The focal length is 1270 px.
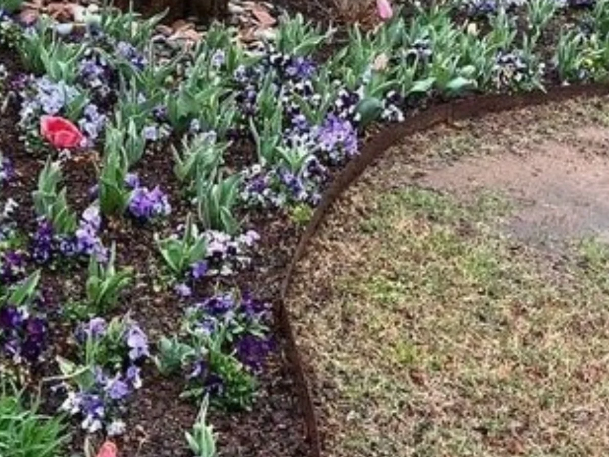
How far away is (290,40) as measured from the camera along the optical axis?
15.4 ft

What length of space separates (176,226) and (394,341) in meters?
0.70

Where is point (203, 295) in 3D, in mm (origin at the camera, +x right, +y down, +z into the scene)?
(-256, 170, 3195)

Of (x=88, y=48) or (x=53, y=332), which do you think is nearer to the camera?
(x=53, y=332)

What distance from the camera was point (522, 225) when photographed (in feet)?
13.5

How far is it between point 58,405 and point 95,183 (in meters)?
1.11

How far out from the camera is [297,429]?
2.79 metres

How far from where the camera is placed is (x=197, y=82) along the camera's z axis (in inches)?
166

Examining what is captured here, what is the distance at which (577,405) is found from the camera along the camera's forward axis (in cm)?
314

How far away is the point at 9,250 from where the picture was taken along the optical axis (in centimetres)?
311

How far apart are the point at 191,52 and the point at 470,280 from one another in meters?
1.56

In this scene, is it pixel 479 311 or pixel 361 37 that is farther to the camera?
pixel 361 37

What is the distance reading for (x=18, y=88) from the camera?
413cm

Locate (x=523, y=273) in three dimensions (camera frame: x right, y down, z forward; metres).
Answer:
(0.65, 0.13, 3.79)

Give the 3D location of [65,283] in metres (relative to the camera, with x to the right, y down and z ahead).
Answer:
(-0.59, 0.14, 3.12)

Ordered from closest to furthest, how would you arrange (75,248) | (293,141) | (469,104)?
1. (75,248)
2. (293,141)
3. (469,104)

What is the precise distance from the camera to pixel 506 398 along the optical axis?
313cm

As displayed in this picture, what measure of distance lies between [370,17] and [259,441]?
10.1 feet

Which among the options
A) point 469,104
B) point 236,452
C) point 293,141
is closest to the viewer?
point 236,452

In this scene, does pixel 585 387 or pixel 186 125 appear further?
pixel 186 125

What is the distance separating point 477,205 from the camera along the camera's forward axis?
423cm

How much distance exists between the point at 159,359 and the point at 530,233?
1.64m

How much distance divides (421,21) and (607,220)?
1395mm
